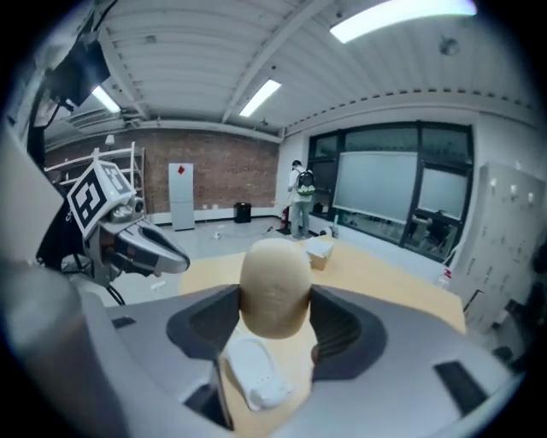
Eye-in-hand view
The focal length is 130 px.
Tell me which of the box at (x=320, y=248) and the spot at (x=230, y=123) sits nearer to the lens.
the box at (x=320, y=248)
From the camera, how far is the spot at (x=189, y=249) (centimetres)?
around 196.0 centimetres
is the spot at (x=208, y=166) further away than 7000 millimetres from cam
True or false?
false
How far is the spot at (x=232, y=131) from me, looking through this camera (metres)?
around 2.750 metres
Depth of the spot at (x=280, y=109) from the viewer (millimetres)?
around 2359 millimetres
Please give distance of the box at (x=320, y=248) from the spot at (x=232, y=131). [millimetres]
around 3463 millimetres
